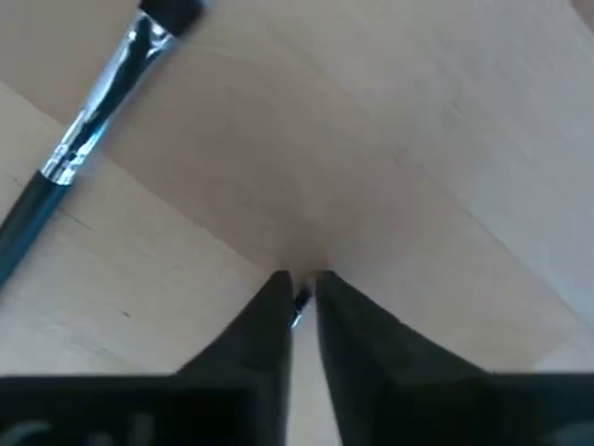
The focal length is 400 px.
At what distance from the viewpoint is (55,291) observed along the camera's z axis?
0.353 ft

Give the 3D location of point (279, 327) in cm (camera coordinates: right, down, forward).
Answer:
(-0.3, 1.8, 7.1)

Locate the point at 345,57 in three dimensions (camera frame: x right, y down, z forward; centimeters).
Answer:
(1.1, -3.8, 9.3)

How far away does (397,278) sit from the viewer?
0.388 ft

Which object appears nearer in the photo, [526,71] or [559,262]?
[526,71]

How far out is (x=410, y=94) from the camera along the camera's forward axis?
9.8 centimetres

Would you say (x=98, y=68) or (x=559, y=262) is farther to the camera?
(x=559, y=262)

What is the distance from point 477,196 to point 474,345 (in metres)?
0.05

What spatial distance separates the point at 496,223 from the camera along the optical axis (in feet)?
0.38

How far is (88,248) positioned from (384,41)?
0.09m

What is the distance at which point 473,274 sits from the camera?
0.396ft

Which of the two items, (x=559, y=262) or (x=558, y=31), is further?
(x=559, y=262)

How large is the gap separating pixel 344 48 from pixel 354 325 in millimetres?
61

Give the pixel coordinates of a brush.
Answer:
(300,307)

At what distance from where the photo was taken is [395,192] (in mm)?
108

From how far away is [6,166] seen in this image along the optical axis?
0.09 metres

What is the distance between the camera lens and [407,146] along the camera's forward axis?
10.3cm
